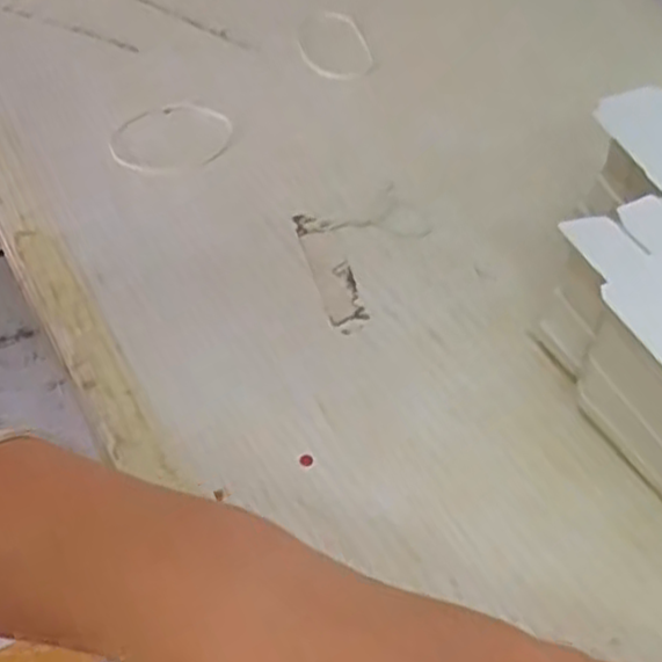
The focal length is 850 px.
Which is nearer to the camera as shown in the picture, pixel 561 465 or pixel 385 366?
pixel 561 465

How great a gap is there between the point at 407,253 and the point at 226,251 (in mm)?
79

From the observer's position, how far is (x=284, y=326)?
334 millimetres

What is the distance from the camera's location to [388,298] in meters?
0.353

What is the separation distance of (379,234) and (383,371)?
0.255 feet

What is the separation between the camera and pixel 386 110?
0.439 metres

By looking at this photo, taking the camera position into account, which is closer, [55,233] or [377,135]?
[55,233]

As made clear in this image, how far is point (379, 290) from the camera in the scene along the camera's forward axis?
356mm

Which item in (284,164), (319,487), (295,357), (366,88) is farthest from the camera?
(366,88)

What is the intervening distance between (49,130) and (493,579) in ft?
0.971

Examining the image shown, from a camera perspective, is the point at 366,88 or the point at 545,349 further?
the point at 366,88

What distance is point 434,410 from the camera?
12.34 inches

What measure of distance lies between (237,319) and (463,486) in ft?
0.362

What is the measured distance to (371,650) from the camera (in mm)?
190

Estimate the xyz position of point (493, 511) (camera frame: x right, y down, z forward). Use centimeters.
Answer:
(5.5, 6.1, 28.4)

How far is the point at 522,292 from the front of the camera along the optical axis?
35.5 cm

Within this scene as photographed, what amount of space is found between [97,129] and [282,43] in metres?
0.122

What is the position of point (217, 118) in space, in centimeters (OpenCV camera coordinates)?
(-5.8, -10.8, 43.1)

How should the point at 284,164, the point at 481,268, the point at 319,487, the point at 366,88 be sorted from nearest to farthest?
the point at 319,487, the point at 481,268, the point at 284,164, the point at 366,88

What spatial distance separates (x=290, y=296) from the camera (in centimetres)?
34.6

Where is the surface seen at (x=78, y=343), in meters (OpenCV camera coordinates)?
(-0.098, 0.005, 0.332)

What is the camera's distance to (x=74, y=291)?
0.345 meters

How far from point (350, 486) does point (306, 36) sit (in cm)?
29.4
